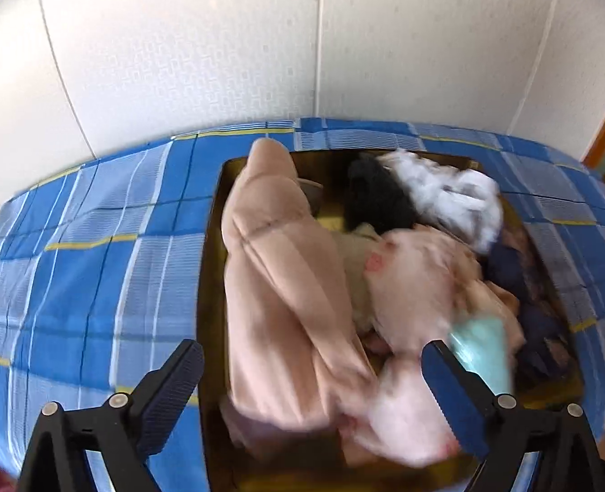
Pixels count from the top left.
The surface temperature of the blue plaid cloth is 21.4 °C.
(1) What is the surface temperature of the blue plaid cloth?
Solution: 21.4 °C
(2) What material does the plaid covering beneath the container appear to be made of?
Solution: Woven fabric
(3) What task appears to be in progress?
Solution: Sorting or packing clothing items
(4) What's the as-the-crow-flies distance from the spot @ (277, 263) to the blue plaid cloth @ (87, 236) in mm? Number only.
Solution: 274
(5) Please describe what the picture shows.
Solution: A two-jawed gripper is positioned over an open container of soft, crumpled fabric items in pink, white, black and other colours, resting on a blue plaid cloth beside a pale wall.
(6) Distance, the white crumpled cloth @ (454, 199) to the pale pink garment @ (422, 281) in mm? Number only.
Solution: 87
